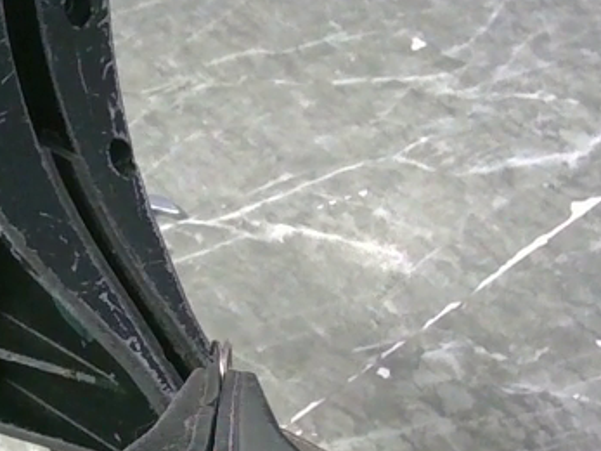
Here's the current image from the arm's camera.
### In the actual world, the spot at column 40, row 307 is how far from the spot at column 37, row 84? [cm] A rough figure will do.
5 cm.

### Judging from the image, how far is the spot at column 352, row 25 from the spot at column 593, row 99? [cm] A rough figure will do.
19 cm.

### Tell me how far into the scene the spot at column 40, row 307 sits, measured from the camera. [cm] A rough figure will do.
17 cm.

